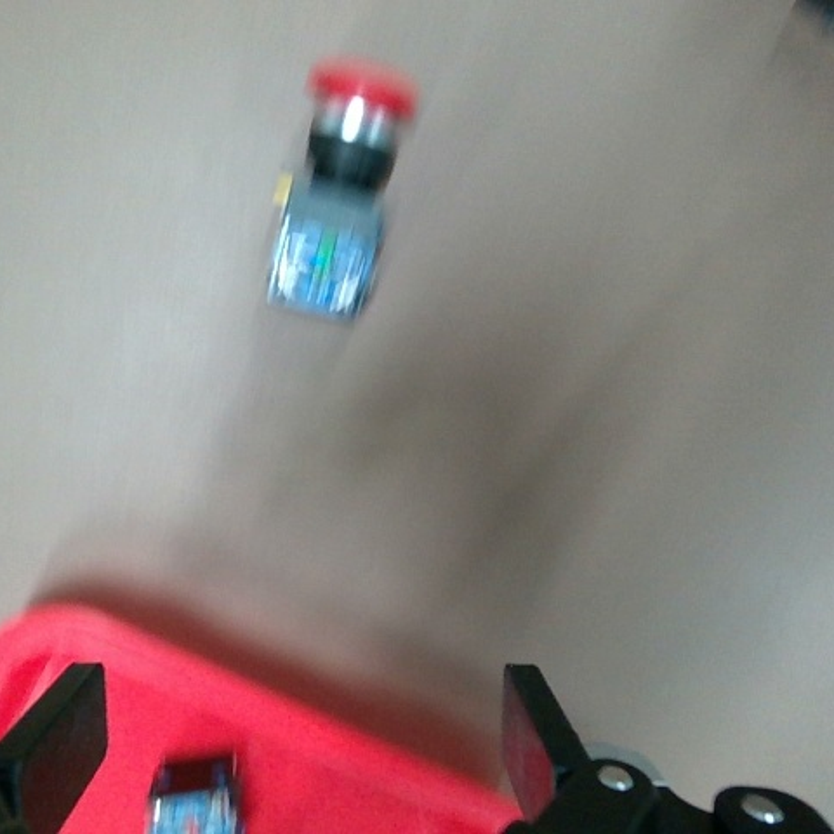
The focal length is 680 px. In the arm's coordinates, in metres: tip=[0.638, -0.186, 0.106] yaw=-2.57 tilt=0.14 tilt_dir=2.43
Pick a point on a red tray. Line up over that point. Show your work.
Red tray: pixel (322, 777)
Where the gripper would land: (312, 515)
Offset right in the image ≈ 0.000 m
Offset up in the image ≈ -0.120 m
Image right, in the arm's axes = (cos(yaw), sin(yaw)) = (cos(-2.57), sin(-2.57)) = (-0.841, -0.541)
Image up, in the arm's axes = (-sin(yaw), cos(yaw)) = (0.541, -0.841)
Move = offset right × image right + offset up × image up = 0.000 × (-0.841, -0.541) + (-0.120) × (0.541, -0.841) = (-0.065, 0.101) m
New position = tip + move = (0.638, -0.186) + (-0.065, 0.101) = (0.573, -0.085) m
Length of the move = √((-0.065)² + 0.101²) = 0.120 m
Already lined up (within 0.02 m)? 0.120 ≥ 0.02, so no
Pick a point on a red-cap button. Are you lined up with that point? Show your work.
Red-cap button: pixel (381, 86)
Where the gripper would land: (312, 515)
Offset right in the image ≈ 0.028 m
Offset up in the image ≈ 0.158 m
Image right, in the arm's axes = (cos(yaw), sin(yaw)) = (cos(-2.57), sin(-2.57)) = (-0.841, -0.541)
Image up, in the arm's axes = (-sin(yaw), cos(yaw)) = (0.541, -0.841)
Move = offset right × image right + offset up × image up = 0.028 × (-0.841, -0.541) + 0.158 × (0.541, -0.841) = (0.062, -0.148) m
New position = tip + move = (0.638, -0.186) + (0.062, -0.148) = (0.700, -0.334) m
Length of the move = √(0.062² + (-0.148)²) = 0.160 m
Lined up (within 0.02 m)? 0.160 ≥ 0.02, so no
